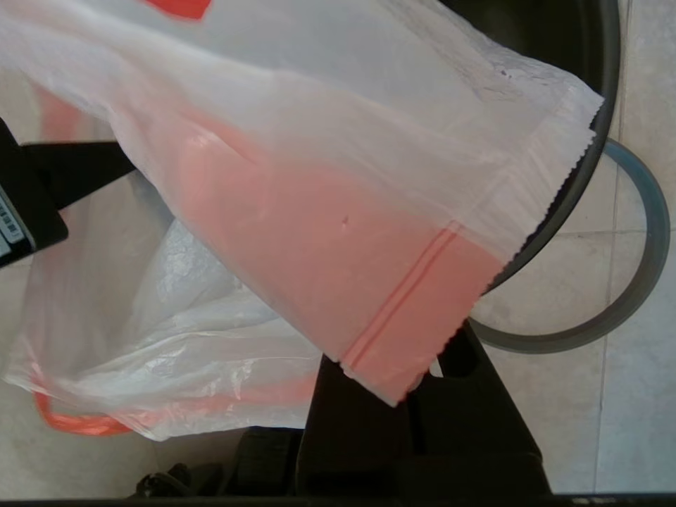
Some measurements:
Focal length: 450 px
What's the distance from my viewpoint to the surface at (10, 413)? about 0.681 m
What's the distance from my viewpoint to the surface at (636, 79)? about 0.424 m
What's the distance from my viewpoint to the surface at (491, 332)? about 0.525 m
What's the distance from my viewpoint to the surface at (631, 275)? about 0.479 m
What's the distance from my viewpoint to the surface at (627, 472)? about 0.549 m
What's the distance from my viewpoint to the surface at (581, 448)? about 0.550 m
